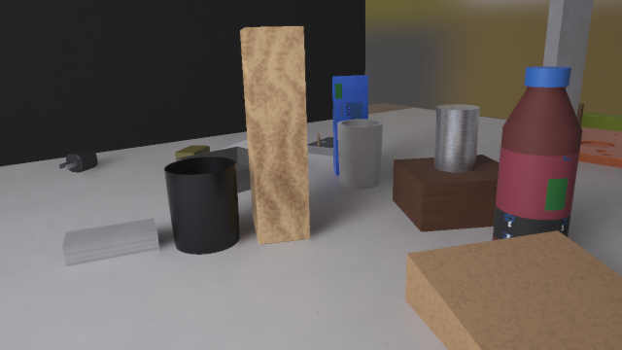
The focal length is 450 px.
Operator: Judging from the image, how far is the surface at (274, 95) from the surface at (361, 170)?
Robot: 20.3 centimeters
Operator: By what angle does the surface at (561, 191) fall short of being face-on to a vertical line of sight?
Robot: 90 deg
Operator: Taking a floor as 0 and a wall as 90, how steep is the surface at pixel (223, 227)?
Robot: 88 deg
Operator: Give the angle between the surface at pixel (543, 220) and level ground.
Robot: 90 deg
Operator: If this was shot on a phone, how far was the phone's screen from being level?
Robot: 74 deg
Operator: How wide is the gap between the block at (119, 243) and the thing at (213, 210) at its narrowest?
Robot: 1.3 centimeters
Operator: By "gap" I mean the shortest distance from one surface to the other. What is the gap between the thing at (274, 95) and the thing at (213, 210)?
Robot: 1.5 centimeters
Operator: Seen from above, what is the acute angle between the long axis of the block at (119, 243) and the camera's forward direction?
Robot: 67 deg
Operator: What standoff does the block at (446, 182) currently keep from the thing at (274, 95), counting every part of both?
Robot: 10.4 centimeters
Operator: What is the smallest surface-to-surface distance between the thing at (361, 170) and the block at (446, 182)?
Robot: 4.7 centimeters
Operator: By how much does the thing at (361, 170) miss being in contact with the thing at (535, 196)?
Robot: 18.2 centimeters
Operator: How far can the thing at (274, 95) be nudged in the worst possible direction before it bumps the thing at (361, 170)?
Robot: 10.3 centimeters
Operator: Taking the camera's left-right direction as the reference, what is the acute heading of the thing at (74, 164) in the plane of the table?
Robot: 73 deg
